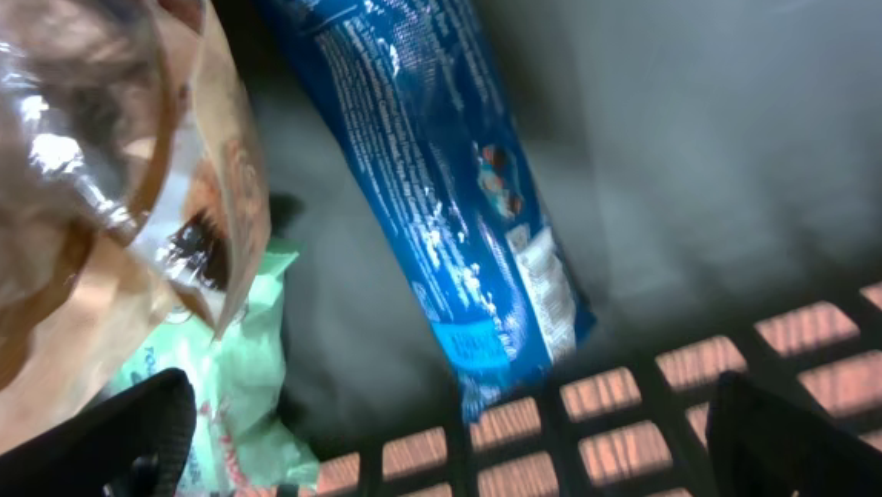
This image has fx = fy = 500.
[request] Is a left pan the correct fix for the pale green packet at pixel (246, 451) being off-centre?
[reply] Yes.
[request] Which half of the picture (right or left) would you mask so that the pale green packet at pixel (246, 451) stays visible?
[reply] Right.
